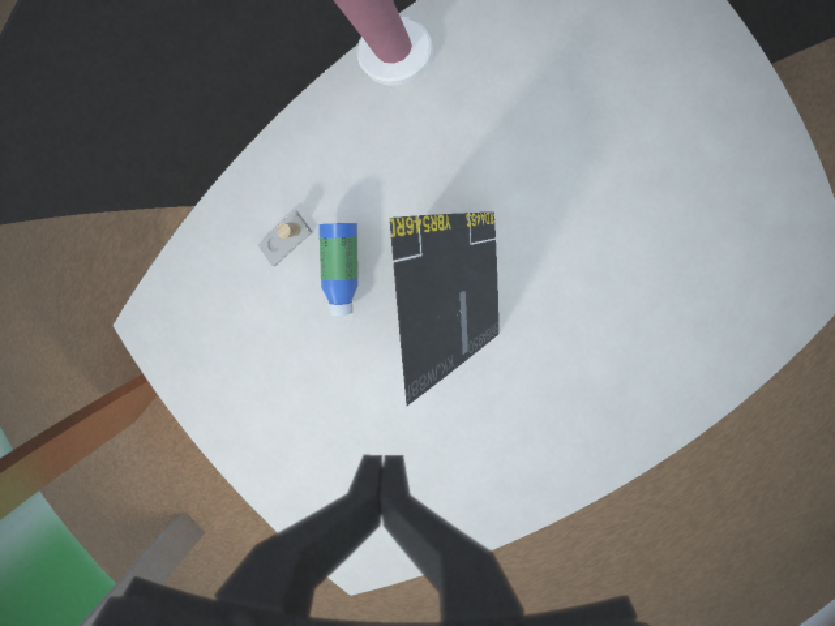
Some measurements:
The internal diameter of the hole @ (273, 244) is 1.9 centimeters.
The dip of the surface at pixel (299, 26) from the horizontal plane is 90 deg.
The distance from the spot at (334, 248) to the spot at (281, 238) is 7.3 centimeters.
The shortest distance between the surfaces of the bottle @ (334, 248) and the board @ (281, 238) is 2.2 centimeters.
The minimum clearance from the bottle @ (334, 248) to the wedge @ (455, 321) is 7.7 centimeters.
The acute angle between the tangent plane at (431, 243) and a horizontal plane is 66 deg.
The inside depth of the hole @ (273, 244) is 0.3 centimeters.
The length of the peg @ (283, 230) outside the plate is 3.0 centimeters.
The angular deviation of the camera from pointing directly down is 17 deg.
